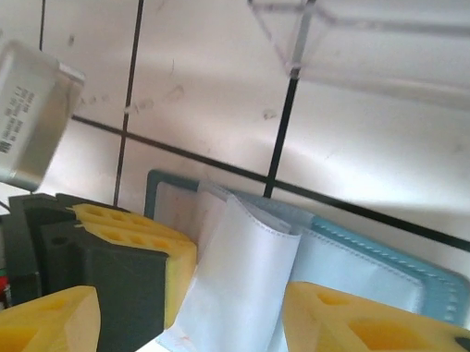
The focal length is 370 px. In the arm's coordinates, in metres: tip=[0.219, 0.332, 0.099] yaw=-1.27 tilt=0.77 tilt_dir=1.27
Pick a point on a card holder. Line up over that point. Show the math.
Card holder: pixel (432, 281)
Going straight down, the gripper lands at: (301, 242)
Error right in the picture: about 0.045 m
Error up in the picture: about -0.011 m
Picture right, in the arm's axes = (cos(yaw), sin(yaw)) = (cos(-1.27), sin(-1.27)) = (0.296, -0.955)
Picture up, in the arm's axes = (-sin(yaw), cos(yaw)) = (0.955, 0.296)
Move = error right * picture right + error up * picture up = 0.045 * (0.296, -0.955) + (-0.011) * (0.955, 0.296) = (0.003, -0.046) m
Target = tip + move = (0.219, 0.332) + (0.003, -0.046) = (0.222, 0.286) m
Distance to move = sqrt(0.003^2 + (-0.046)^2) = 0.046 m
Lined up to begin with (within 0.02 m)? 0.046 >= 0.02, so no
